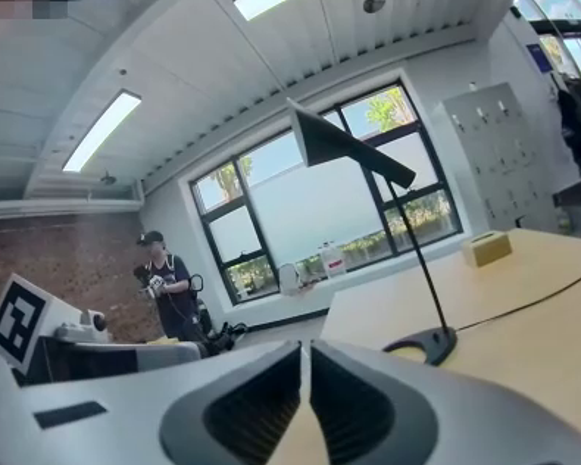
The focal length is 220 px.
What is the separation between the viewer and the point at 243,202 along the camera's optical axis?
3213mm

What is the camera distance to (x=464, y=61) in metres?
1.84

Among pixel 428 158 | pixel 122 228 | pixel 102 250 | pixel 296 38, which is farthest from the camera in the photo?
pixel 122 228

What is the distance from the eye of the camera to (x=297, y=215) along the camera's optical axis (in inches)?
118.23

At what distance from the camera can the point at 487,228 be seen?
5.444ft

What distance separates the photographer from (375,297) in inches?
32.58

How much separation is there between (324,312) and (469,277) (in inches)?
90.71

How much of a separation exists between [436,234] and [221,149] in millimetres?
3103

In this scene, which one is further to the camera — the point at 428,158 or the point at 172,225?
the point at 172,225

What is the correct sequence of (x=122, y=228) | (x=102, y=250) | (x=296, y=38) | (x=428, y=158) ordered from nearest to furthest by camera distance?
1. (x=296, y=38)
2. (x=428, y=158)
3. (x=102, y=250)
4. (x=122, y=228)

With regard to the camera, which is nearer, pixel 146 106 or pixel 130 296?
pixel 146 106

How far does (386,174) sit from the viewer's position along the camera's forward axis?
0.41 metres

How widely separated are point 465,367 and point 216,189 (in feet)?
11.48

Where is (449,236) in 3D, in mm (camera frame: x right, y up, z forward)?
(1984, -47, 2377)

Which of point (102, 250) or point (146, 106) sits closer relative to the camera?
point (146, 106)

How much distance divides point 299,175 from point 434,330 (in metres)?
2.71

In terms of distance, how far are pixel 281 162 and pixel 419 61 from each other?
7.361 feet

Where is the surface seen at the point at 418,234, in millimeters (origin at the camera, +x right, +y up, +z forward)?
(1629, -29, 2555)

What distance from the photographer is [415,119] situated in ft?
7.78

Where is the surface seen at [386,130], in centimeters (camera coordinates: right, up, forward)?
(121.0, 132.0, 253.0)

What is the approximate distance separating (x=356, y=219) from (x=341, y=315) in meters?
2.13

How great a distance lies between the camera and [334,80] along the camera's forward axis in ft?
7.56

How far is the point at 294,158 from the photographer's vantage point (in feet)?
9.66
